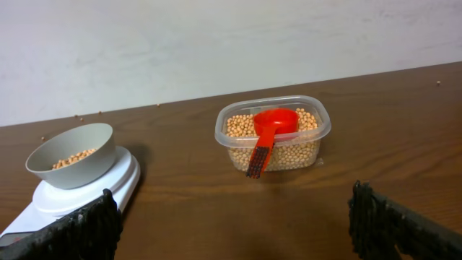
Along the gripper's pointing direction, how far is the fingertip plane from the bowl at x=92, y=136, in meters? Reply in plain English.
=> Measured along the approach axis, the fingertips are short of the bowl at x=92, y=136 by 0.281 m.
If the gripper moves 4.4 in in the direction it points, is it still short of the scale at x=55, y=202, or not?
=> Yep
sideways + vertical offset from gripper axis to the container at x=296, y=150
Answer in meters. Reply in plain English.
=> To line the gripper up with the container at x=296, y=150 in its own frame, it should move 0.090 m right and 0.087 m down.
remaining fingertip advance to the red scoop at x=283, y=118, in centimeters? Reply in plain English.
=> The approach-axis offset between the TCP and the red scoop at x=283, y=118 is 24.9 cm.
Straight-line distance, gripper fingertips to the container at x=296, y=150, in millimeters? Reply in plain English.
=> From the end effector fingertips to the container at x=296, y=150 it is 240 mm.
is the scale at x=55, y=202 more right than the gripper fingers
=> Nope
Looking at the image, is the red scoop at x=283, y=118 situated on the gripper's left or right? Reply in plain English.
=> To line up with the red scoop at x=283, y=118, the gripper must shift right.
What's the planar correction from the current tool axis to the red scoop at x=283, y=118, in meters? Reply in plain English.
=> The sideways and vertical offset from the gripper's axis to the red scoop at x=283, y=118 is 0.079 m right and 0.058 m down.
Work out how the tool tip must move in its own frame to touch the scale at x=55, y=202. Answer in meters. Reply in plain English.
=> The fingertips will meet the scale at x=55, y=202 after a gripper-frame move of 0.237 m left, 0.151 m down and 0.172 m forward.
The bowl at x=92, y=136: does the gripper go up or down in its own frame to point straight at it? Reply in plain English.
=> To aim directly at the bowl at x=92, y=136, the end effector must shift, in its own frame, down.
